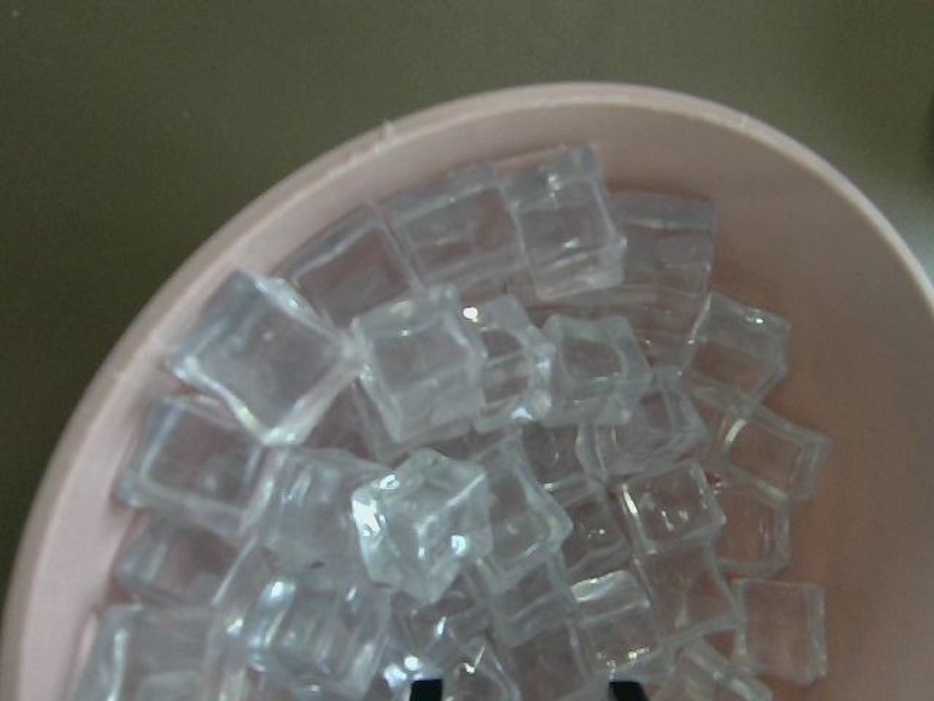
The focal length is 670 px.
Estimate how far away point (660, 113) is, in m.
0.140
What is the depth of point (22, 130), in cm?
17.1
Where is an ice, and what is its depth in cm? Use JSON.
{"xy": [257, 349], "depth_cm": 12.8}
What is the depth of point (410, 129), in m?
0.133
